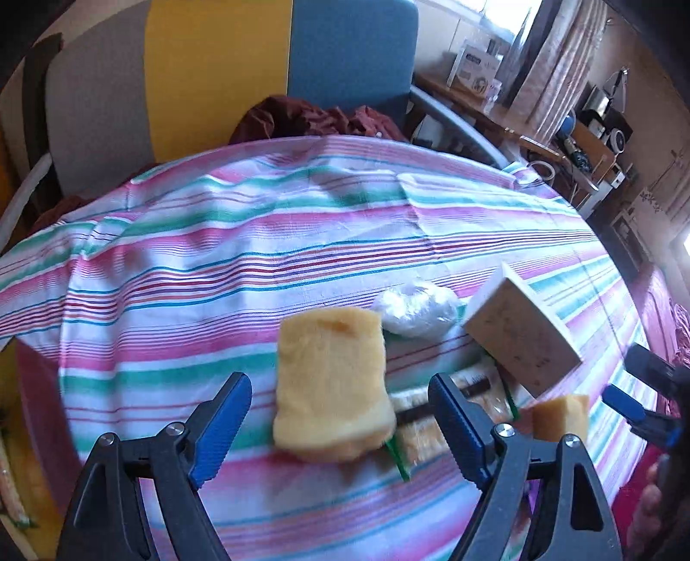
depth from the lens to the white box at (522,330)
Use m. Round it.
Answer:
0.15 metres
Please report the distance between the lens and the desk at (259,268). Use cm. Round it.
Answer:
19 centimetres
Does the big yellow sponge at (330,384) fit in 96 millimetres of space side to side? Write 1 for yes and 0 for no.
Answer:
1
